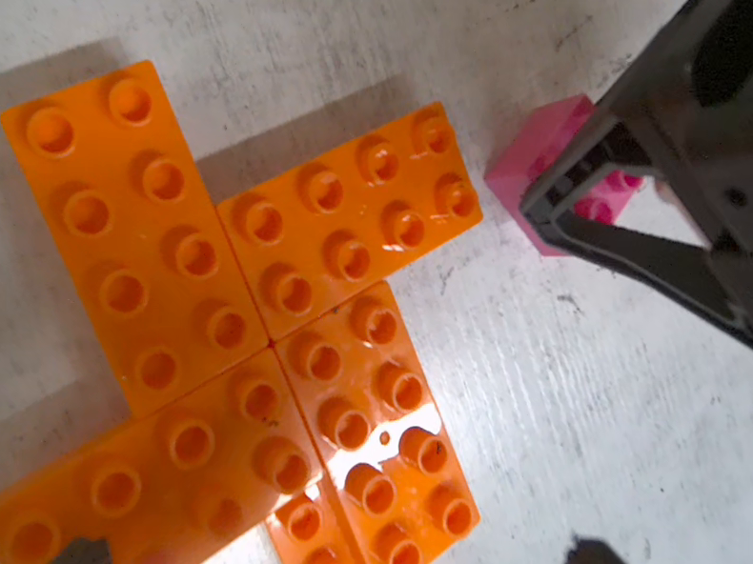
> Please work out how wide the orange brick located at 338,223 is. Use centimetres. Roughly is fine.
3 cm
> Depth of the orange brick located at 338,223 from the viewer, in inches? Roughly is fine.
6 in
